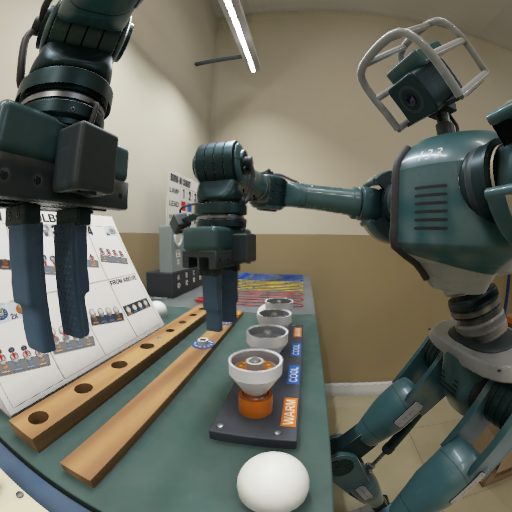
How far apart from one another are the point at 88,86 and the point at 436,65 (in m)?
0.437

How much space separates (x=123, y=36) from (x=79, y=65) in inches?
1.83

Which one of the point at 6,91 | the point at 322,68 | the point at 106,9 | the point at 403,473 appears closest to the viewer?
the point at 106,9

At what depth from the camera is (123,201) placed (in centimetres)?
16.9

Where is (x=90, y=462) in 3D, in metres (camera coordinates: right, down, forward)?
(-0.148, 0.184, 0.151)

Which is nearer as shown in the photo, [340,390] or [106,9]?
[106,9]

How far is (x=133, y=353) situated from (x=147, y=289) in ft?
1.756

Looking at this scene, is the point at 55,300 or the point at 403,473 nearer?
the point at 55,300

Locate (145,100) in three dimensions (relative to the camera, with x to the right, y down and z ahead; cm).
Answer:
(-43.1, -60.6, 84.5)

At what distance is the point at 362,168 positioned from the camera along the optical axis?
1.420 meters

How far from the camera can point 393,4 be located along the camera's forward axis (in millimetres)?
1117

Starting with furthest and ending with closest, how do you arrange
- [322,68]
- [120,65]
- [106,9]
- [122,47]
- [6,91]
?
[322,68] → [120,65] → [6,91] → [122,47] → [106,9]

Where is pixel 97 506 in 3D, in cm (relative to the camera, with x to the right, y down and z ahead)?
(-12.6, 19.9, 11.3)

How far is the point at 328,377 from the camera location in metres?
1.538

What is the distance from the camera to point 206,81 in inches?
56.26

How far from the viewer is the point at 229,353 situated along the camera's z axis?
0.453 meters

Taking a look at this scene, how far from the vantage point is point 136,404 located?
0.258m

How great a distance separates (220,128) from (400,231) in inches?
58.82

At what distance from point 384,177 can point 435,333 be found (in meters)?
0.371

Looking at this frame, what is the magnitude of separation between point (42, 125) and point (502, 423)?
0.651 m

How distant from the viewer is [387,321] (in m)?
1.450

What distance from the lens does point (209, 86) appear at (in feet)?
4.883

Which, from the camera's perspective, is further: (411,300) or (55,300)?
(411,300)
